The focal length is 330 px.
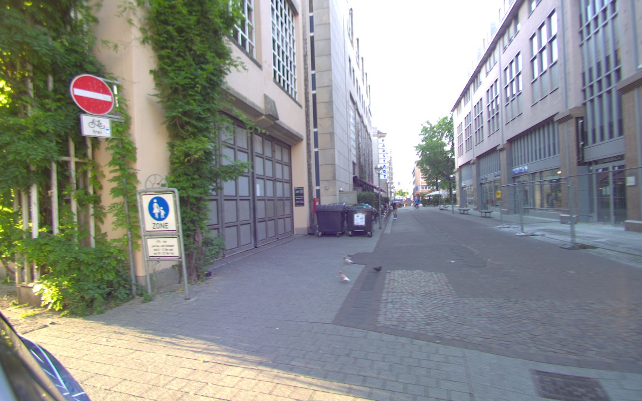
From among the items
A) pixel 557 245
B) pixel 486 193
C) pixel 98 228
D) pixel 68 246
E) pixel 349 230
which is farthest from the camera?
pixel 486 193

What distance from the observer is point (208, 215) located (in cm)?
691

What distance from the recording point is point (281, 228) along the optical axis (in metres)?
14.4

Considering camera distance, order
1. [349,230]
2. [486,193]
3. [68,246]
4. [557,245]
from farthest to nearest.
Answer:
[486,193]
[349,230]
[557,245]
[68,246]

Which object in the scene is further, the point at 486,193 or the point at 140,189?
the point at 486,193

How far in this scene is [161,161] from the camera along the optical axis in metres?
6.09

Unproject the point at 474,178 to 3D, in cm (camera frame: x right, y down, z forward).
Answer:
(1750, -221, 3692)

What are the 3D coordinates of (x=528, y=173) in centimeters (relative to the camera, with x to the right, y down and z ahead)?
(1462, -176, 2299)

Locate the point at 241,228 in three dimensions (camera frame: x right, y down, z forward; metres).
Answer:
(-2.40, 0.91, 10.75)

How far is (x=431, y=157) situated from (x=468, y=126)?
68.9ft

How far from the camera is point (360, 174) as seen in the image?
27920mm

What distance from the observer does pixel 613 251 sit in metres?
8.26

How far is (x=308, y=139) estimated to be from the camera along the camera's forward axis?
16354 mm

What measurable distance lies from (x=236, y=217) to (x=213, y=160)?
150 inches

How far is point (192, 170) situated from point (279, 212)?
7.92 metres

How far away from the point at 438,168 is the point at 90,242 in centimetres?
6156

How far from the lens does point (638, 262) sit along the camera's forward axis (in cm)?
697

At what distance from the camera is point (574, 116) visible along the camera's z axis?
52.5 ft

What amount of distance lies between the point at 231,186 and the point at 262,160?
9.24 ft

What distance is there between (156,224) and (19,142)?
6.95ft

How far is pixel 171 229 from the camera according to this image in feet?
16.8

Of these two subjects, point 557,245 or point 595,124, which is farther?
point 595,124

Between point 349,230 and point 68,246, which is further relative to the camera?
point 349,230
